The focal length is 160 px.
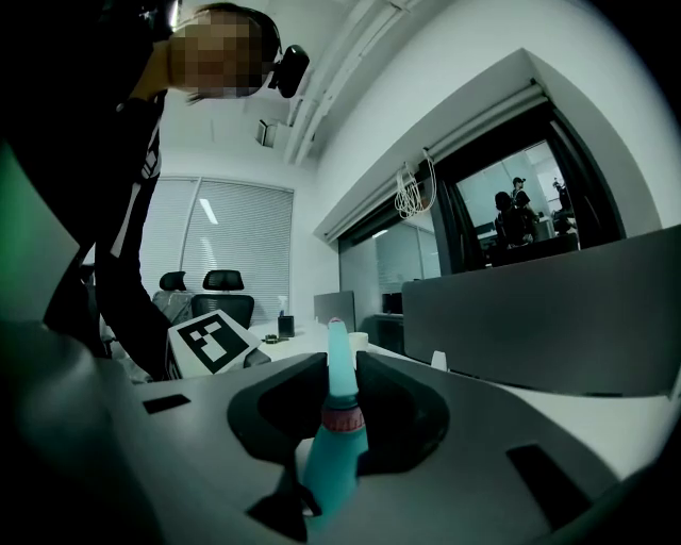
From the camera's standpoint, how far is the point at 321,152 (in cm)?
188.9

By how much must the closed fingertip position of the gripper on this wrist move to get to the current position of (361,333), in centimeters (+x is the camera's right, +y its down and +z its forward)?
(6.9, 15.0, 45.7)

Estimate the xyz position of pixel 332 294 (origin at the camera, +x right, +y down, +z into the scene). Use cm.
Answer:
(-7.4, 11.2, 104.8)

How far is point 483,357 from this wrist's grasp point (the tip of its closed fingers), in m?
0.353

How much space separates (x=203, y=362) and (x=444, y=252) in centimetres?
88.9

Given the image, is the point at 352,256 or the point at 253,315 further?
the point at 352,256

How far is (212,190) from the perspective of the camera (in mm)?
1403

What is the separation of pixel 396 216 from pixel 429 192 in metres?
0.546

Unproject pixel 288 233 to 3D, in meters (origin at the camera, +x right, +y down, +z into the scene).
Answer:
(-0.630, -0.499, 1.767)

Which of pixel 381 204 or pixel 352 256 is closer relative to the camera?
pixel 381 204

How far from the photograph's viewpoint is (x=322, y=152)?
1839 millimetres

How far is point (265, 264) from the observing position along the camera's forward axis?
161.4 centimetres

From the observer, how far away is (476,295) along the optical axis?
285 mm

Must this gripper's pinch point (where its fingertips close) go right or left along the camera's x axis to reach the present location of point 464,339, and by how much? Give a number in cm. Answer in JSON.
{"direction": "right", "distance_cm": 27.8}

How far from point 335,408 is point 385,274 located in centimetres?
206.3

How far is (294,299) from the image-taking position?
1.703 m

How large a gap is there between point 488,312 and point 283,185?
2.199m

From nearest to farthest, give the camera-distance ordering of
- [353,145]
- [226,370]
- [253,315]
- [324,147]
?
[226,370]
[353,145]
[253,315]
[324,147]

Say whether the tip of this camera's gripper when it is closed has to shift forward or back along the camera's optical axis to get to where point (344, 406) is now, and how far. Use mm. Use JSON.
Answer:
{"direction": "back", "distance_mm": 23}

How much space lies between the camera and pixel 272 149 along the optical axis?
1.755 meters

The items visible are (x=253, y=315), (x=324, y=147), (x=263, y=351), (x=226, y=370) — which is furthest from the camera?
(x=324, y=147)

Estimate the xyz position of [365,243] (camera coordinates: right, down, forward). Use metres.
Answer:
(0.280, -0.441, 2.063)

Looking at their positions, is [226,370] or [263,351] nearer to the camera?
[226,370]

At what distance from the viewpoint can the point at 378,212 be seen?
1.404 metres

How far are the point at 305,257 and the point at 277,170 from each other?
3.923 ft

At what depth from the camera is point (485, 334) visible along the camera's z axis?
25.9 cm

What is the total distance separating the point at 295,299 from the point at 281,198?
1.212m
